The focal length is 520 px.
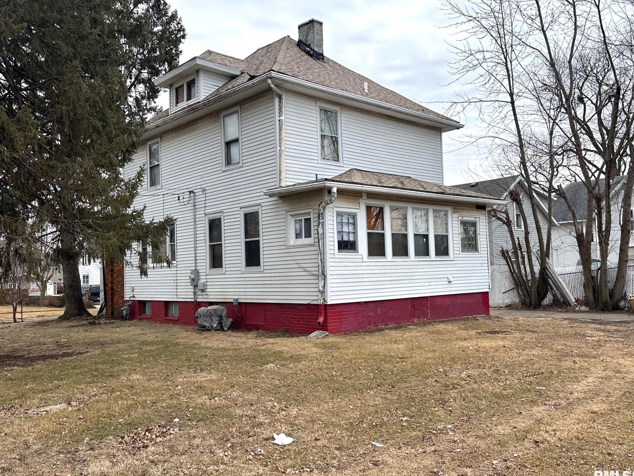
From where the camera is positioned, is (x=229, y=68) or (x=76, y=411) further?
(x=229, y=68)

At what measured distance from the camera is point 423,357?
844 cm

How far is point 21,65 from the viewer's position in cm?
927

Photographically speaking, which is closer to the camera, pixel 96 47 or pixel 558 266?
pixel 96 47

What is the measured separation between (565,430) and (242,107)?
11.0m

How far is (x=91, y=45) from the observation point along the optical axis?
32.0ft

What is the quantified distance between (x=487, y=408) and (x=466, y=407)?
21 cm

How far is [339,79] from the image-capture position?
577 inches

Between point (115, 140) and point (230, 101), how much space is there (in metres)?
4.07

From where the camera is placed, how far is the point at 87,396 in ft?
21.3

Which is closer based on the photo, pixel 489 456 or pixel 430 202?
pixel 489 456

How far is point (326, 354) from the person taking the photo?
29.7 ft

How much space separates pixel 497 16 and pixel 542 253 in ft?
26.8

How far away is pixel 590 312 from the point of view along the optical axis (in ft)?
52.5

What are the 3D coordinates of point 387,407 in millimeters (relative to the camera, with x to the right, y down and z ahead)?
(791, 1884, 5771)

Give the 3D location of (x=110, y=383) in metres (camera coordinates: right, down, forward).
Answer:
(-2.88, 2.02, 7.21)

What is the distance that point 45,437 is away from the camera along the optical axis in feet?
16.2

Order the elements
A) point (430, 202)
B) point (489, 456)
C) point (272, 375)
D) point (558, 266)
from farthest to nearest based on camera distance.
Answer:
1. point (558, 266)
2. point (430, 202)
3. point (272, 375)
4. point (489, 456)

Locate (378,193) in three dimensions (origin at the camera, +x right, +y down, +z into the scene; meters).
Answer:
(1.48, -1.07, 12.47)

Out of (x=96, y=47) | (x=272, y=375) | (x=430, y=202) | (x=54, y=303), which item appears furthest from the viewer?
(x=54, y=303)

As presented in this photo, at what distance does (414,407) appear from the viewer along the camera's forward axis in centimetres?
573

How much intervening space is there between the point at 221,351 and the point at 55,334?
22.2ft

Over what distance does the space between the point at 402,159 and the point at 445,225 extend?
239 centimetres
